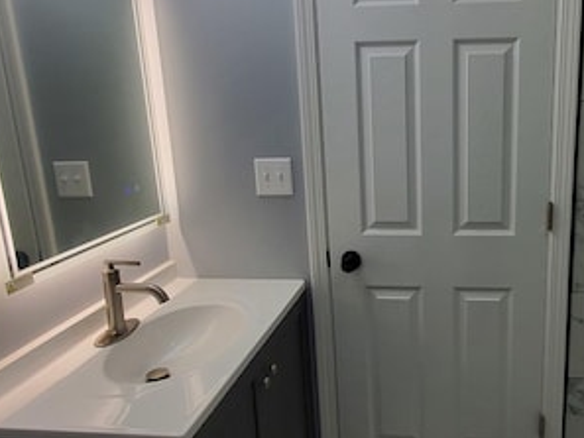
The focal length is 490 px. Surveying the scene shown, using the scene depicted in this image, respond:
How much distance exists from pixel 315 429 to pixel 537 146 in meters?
1.25

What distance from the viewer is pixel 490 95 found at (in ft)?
4.42

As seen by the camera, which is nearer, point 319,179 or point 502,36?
point 502,36

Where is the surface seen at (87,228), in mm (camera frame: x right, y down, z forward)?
(-508, 17, 1497)

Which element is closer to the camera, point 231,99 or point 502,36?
point 502,36

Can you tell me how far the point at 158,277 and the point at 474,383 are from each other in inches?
43.4

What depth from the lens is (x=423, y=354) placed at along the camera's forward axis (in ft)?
5.39

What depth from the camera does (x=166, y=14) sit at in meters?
1.64

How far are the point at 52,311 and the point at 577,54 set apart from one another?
1528mm

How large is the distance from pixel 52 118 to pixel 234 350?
73 cm

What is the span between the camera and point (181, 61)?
1.66 m

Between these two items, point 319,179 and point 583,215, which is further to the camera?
point 319,179

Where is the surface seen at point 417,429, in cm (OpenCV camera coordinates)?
(46, 73, 172)

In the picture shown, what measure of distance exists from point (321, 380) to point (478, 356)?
54cm

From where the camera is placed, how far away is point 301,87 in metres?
1.53

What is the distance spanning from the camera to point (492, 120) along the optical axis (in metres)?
1.36

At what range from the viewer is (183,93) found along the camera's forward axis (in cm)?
168

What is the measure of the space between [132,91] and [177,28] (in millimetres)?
239

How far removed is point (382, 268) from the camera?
63.1 inches

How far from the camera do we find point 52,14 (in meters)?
1.37

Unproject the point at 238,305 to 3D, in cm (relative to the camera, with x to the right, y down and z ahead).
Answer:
(-13, 26, 161)
